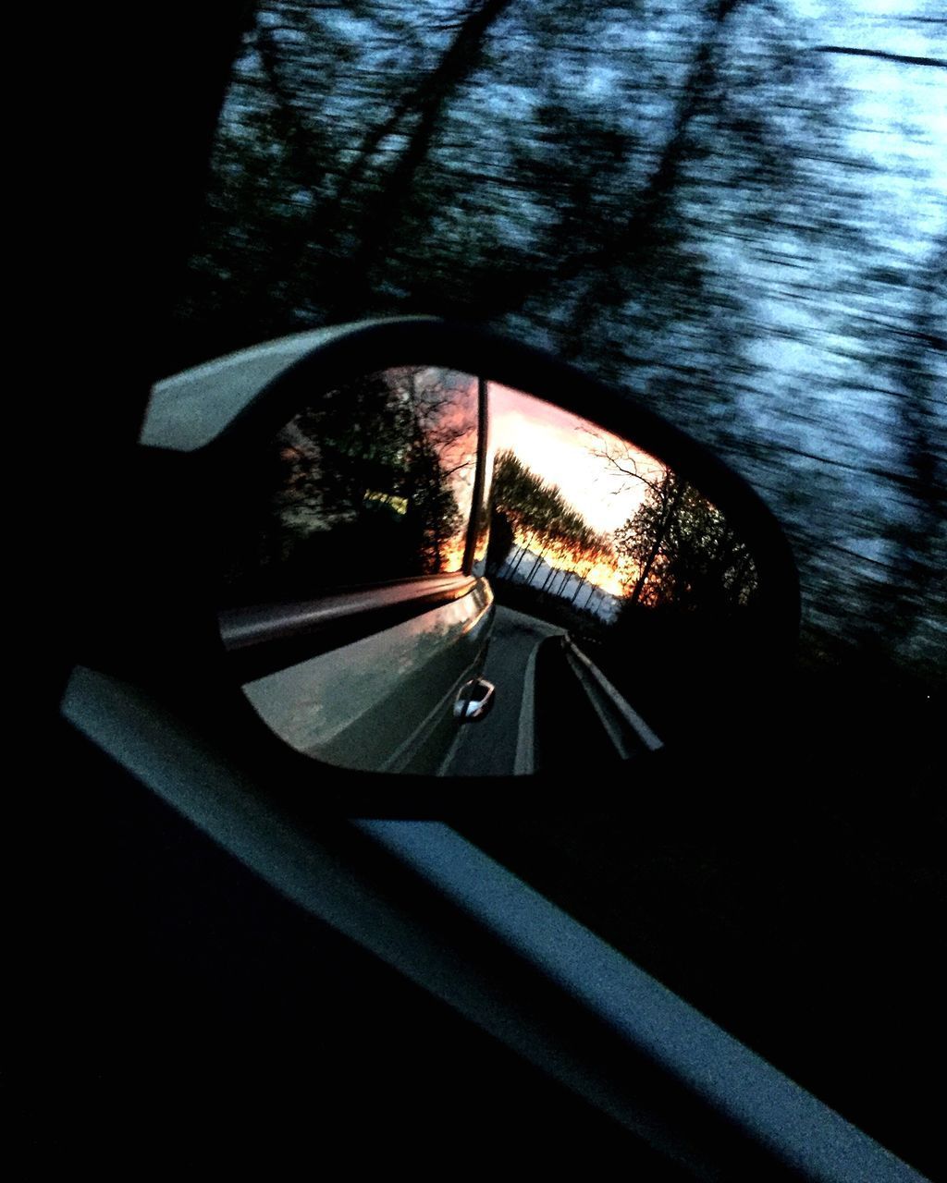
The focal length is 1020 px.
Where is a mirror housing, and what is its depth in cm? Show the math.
Location: (275, 393)
Edge pixels: (142, 516), (781, 535)
Size in the image = sqrt((781 - 142)^2 + (535 - 516)^2) = 639 px
Real size ≈ 20.3 cm
Distance from the camera = focal length * real size / size in the image = 1020 * 20.3 / 639 = 32.4 cm
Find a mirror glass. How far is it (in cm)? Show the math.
Location: (472, 584)
Edge pixels: (225, 556), (751, 613)
Size in the image = sqrt((751 - 225)^2 + (613 - 556)^2) = 529 px
Real size ≈ 18.6 cm
Distance from the camera = focal length * real size / size in the image = 1020 * 18.6 / 529 = 35.9 cm
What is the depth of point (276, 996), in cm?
35.4
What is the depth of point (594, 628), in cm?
35.0
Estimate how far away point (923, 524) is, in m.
0.48
